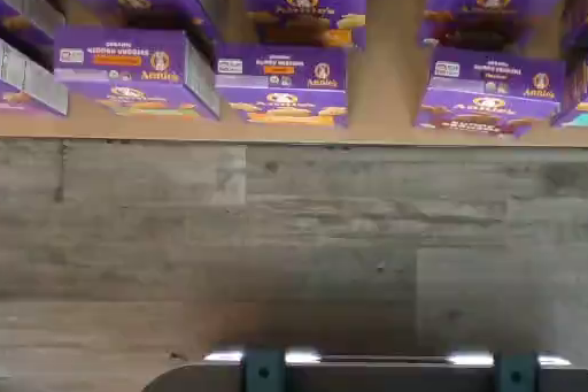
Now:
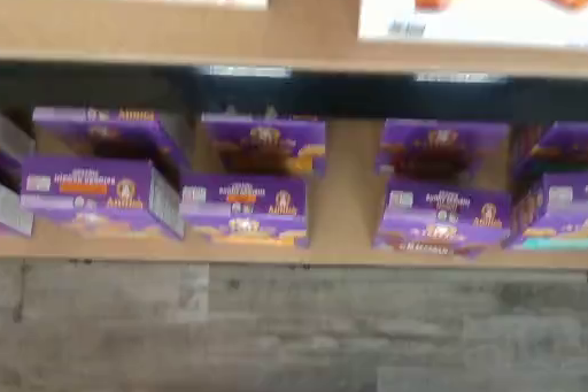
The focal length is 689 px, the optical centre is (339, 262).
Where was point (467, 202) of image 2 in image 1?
[518, 72]
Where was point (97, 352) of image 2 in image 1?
[138, 233]
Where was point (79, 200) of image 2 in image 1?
[114, 73]
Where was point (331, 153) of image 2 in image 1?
[371, 24]
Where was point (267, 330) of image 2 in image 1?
[305, 212]
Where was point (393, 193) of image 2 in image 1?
[438, 64]
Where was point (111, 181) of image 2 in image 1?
[145, 52]
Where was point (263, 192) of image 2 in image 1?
[302, 63]
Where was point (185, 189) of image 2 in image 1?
[220, 61]
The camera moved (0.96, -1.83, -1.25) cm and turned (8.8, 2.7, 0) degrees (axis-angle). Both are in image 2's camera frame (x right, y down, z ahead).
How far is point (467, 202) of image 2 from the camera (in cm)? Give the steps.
Same point in image 1: (518, 72)
Lens distortion: small
Corrected for the turn = (518, 72) rotated by (-8.8, -2.7, 0) degrees = (479, 184)
Parallax in y = 184 - 202 = -18 px
Pixels from centre = 184 - 262 = -78 px
Depth = (focal length × move down - pixels from centre × move ahead) / parallax = (689 × (-1.83) - (-78) × (-1.25)) / (-18) = (-1260.87 - 97.5) / (-18) = -1358.37 / (-18) = 75.5 cm
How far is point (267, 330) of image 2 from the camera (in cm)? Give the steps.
Same point in image 1: (305, 212)
Lens distortion: small
Corrected for the turn = (305, 212) rotated by (-8.8, -2.7, 0) degrees = (272, 318)
Parallax in y = 318 - 330 = -12 px
Pixels from centre = 318 - 262 = 56 px
Depth = (focal length × move down - pixels from centre × move ahead) / parallax = (689 × (-1.83) - 56 × (-1.25)) / (-12) = (-1260.87 - (-70)) / (-12) = -1190.87 / (-12) = 99.2 cm
